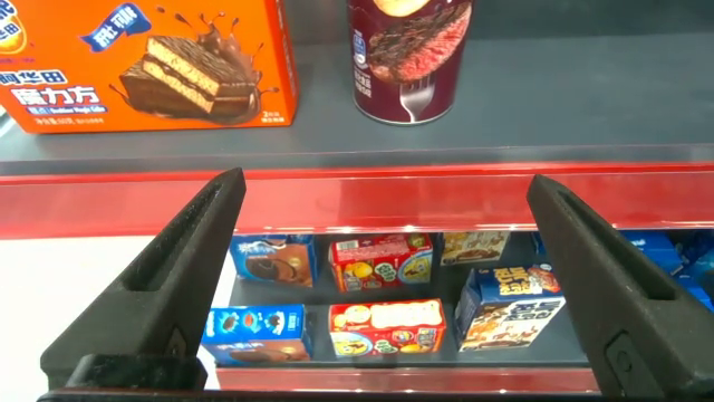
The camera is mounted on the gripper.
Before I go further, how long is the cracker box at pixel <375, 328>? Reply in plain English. The maximum extent of the cracker box at pixel <375, 328> is roughly 0.147 m.
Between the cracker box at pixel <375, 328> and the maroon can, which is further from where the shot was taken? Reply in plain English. In this photo, of the maroon can and the cracker box at pixel <375, 328>, the more distant one is the cracker box.
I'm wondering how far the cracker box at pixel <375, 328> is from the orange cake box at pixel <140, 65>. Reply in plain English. A string stretched from the orange cake box at pixel <140, 65> to the cracker box at pixel <375, 328> would measure 0.387 m.
